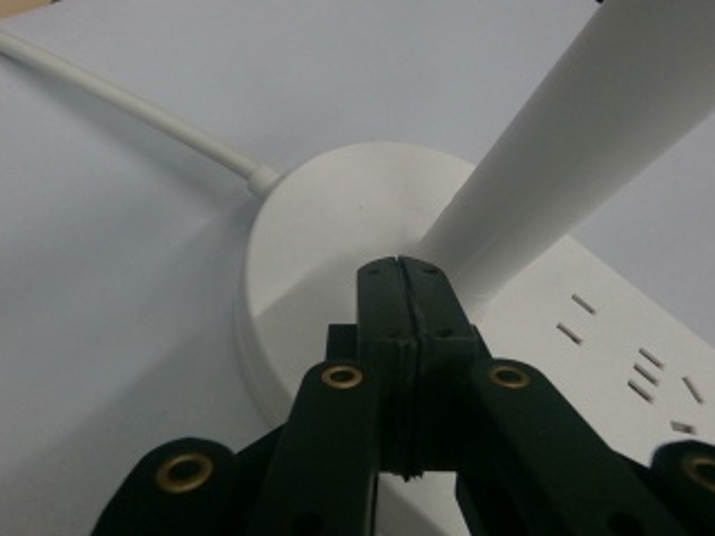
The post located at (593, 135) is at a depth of 7.3 centimeters.
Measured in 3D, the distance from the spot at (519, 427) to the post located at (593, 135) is 4.5 centimeters.
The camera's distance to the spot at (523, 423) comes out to 6.2 centimeters.
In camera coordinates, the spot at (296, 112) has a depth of 18.8 centimeters.
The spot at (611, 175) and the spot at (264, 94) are 14.4 centimeters apart.
